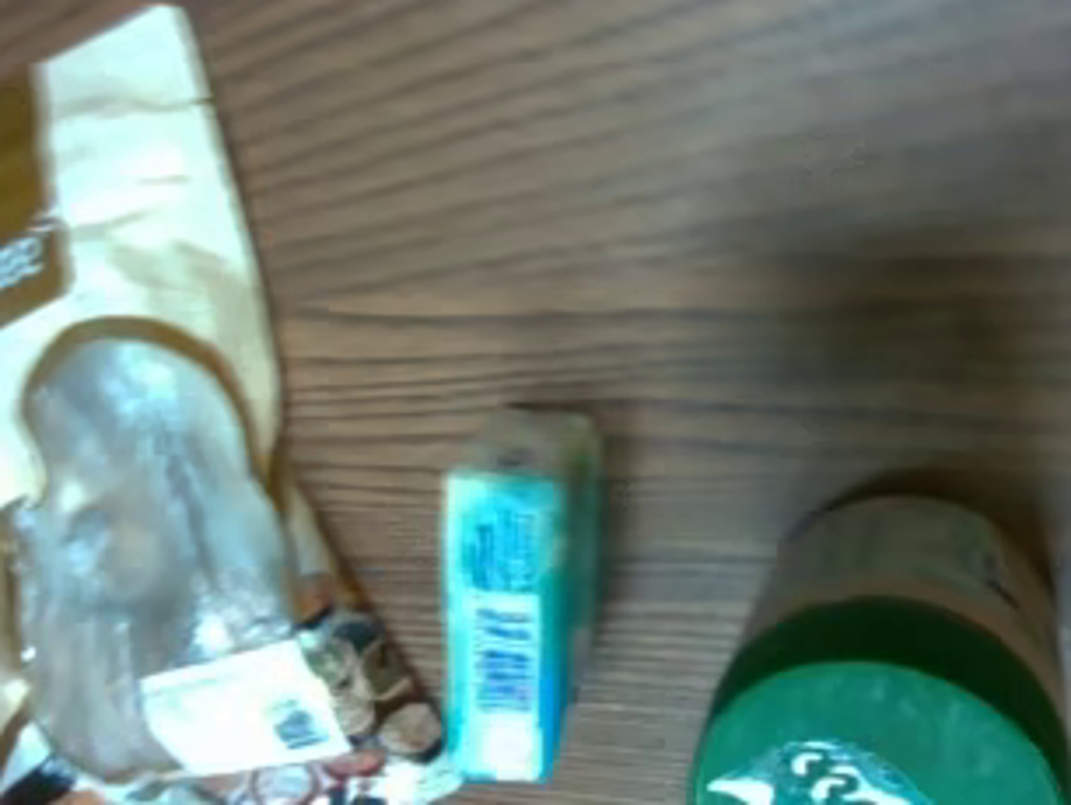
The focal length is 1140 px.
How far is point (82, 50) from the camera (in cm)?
29.5
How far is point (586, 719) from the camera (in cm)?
31.1
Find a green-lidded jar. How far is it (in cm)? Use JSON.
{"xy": [883, 768], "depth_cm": 18.6}
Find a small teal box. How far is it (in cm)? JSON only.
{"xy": [526, 474], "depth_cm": 24.1}
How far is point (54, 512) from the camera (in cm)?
31.9
